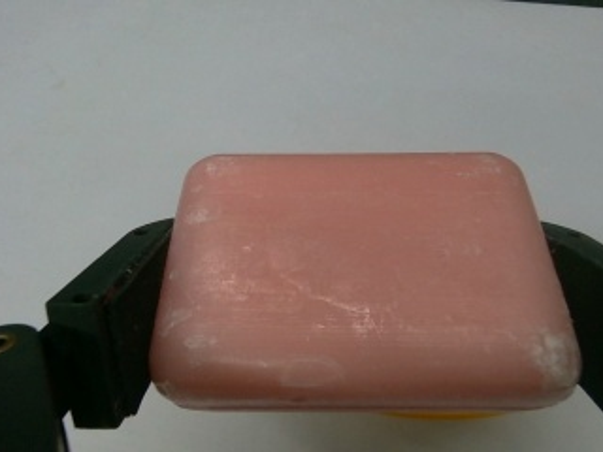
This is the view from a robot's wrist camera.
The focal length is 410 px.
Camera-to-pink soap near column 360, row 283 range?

around 6.9 cm

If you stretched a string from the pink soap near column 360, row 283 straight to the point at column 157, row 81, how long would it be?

around 24.1 cm

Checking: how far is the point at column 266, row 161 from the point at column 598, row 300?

around 6.7 cm

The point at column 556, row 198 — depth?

around 19.3 cm

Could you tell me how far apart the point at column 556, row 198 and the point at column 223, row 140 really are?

around 17.6 cm

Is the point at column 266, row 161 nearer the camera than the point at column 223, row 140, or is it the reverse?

the point at column 266, row 161

